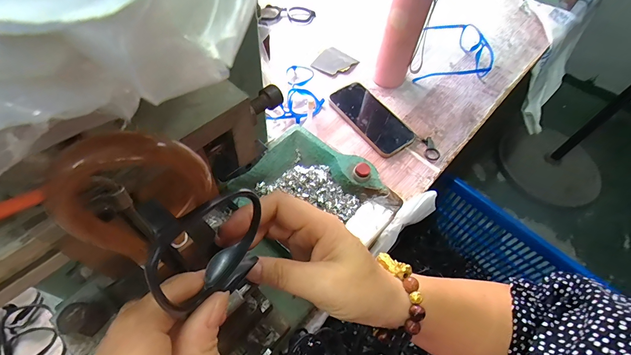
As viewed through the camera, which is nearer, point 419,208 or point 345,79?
point 419,208

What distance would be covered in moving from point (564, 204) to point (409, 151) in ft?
4.314

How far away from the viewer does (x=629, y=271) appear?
131.5cm

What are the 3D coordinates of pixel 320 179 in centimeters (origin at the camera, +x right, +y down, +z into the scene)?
(0.6, 0.2, 42.3)

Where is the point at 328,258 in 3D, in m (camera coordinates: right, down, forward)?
(0.009, 0.056, 0.222)

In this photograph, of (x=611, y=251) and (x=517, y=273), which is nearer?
(x=517, y=273)

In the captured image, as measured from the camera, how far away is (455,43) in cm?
68.9

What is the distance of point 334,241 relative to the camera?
0.729ft

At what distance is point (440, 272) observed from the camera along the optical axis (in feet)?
2.688

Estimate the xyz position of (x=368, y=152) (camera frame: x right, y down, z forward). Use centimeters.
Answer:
(8.9, -4.2, 53.2)

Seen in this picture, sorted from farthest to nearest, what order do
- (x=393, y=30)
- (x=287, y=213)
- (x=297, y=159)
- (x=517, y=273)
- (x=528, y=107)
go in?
1. (x=517, y=273)
2. (x=528, y=107)
3. (x=393, y=30)
4. (x=297, y=159)
5. (x=287, y=213)

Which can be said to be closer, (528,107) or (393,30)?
(393,30)

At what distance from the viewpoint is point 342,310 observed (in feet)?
0.704

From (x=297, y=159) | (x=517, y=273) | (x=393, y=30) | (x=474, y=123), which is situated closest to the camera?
(x=297, y=159)

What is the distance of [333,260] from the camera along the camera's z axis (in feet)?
0.724

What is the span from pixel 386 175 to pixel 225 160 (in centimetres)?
27.0

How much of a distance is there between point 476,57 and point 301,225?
619 mm

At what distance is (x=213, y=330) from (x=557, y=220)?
1.668 metres

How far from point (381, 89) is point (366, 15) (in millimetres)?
135

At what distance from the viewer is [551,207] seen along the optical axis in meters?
1.423

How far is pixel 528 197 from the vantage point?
144.1 cm

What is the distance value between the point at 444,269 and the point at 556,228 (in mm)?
859

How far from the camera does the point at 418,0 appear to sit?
0.485m
